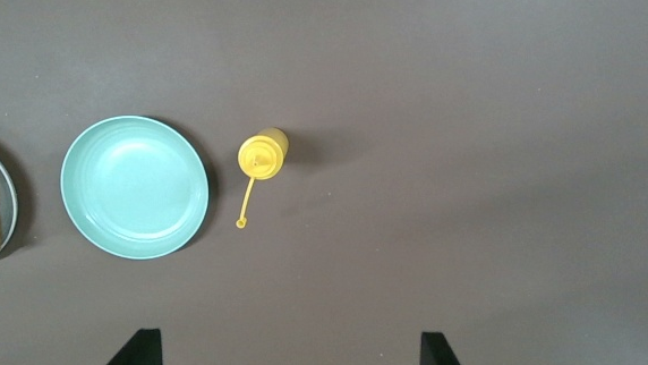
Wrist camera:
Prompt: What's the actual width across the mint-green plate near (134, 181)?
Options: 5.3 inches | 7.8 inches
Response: 7.8 inches

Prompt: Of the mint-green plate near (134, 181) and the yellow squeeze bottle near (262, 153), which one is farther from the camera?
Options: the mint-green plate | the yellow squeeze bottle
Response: the mint-green plate

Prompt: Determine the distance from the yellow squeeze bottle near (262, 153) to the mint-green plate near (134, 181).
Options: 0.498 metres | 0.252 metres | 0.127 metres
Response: 0.252 metres

